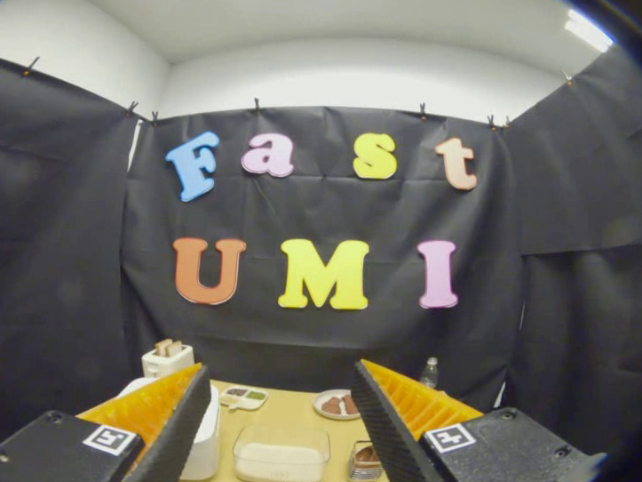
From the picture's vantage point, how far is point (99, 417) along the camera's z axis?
0.199 feet

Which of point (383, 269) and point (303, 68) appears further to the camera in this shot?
point (303, 68)

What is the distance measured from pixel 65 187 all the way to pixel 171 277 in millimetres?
728

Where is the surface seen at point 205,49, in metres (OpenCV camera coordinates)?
(-0.912, -1.958, 1.825)

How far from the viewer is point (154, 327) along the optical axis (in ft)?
3.32

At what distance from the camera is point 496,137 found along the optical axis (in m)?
1.29

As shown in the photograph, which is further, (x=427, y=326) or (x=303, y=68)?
(x=303, y=68)

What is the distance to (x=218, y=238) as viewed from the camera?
44.59 inches

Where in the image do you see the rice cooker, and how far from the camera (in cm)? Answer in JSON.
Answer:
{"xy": [204, 442], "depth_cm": 37.7}

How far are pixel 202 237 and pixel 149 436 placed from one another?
1150mm

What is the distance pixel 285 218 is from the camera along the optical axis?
118.3 cm

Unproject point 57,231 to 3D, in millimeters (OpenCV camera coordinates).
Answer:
(-1148, -70, 857)

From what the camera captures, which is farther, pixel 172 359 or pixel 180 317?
pixel 180 317

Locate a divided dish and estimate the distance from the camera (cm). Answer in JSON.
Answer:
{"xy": [242, 396], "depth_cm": 83.1}

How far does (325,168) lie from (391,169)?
30.5 centimetres

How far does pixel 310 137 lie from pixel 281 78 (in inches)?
36.99

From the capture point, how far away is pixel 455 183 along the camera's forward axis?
1.25m

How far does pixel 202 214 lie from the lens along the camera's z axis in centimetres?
114.8

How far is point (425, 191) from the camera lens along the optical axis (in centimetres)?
122.5

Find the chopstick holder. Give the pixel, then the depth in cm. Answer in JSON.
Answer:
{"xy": [365, 461], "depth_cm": 42.4}
